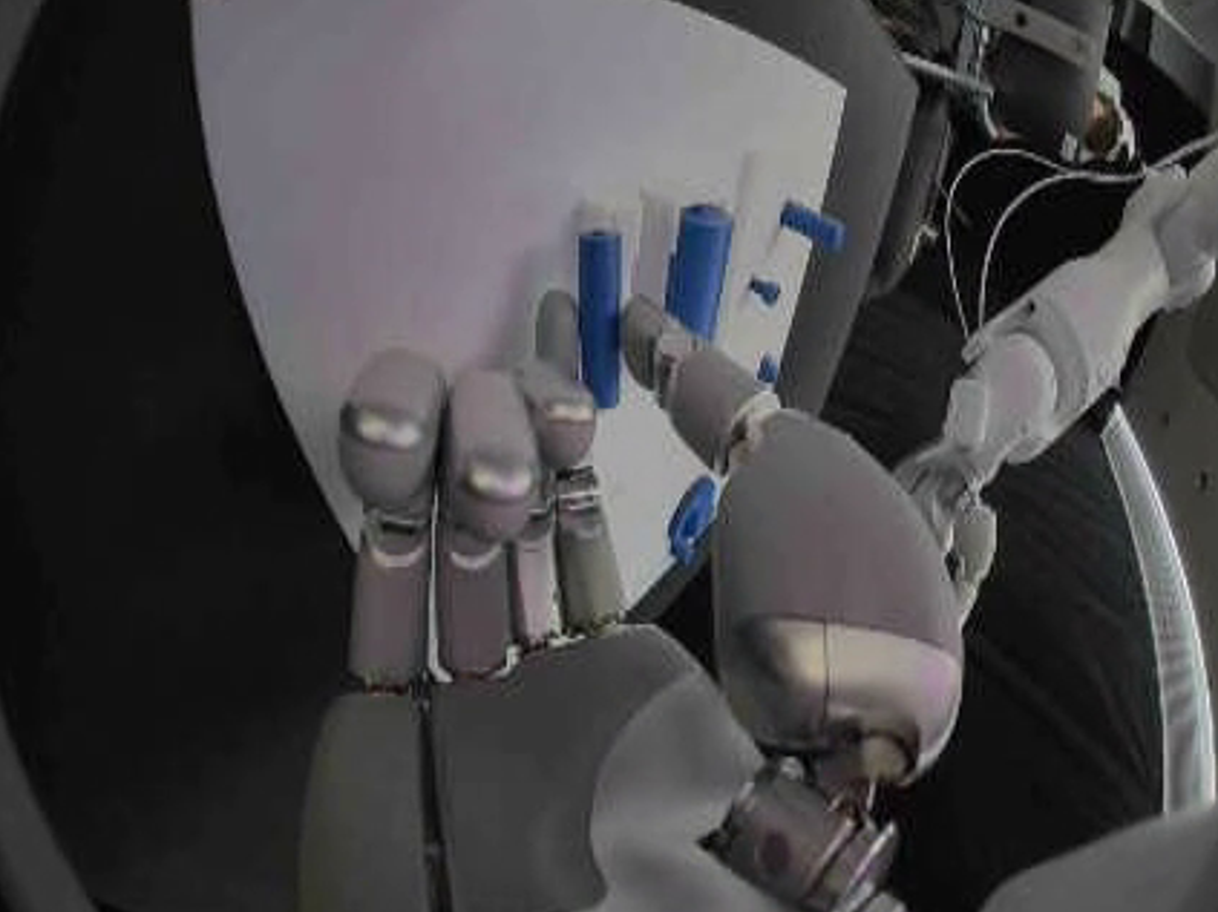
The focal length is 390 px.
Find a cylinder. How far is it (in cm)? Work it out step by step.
Pixel: (698, 268)
Opposite edges: (672, 266), (723, 275)
Size in the image = √((723 - 672)² + (275 - 266)²) = 52 px
Real size ≈ 2.2 cm
Depth = focal length · real size / size in the image = 390 · 2.2 / 52 = 16.5 cm
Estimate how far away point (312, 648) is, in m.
0.126
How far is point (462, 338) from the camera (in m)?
0.125
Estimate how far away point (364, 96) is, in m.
0.072
